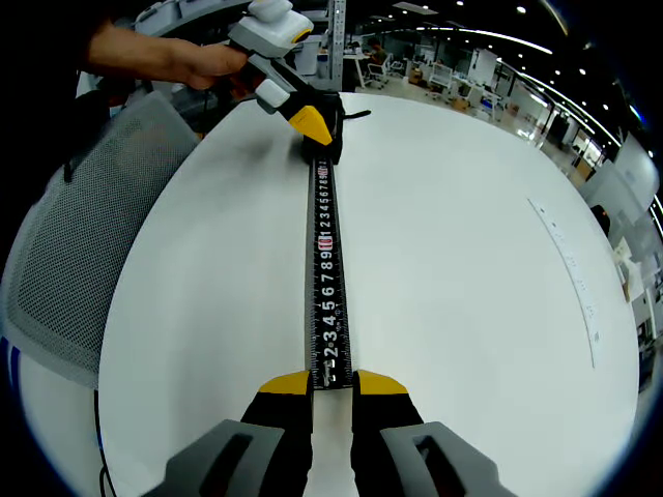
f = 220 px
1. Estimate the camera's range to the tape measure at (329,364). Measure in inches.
approx. 4.4 inches
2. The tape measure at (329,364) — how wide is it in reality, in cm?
approx. 2.3 centimeters
